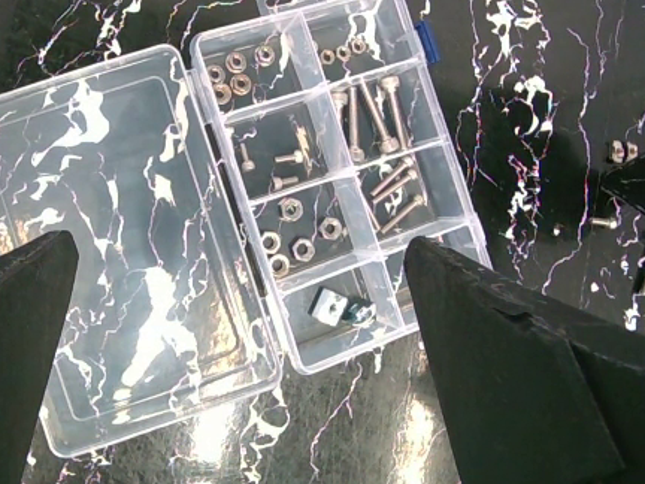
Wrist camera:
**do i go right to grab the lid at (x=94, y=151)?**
No

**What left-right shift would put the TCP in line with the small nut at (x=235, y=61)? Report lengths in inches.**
0.3 inches left

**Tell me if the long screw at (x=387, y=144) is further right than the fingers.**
Yes

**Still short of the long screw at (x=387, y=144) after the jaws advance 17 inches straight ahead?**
No

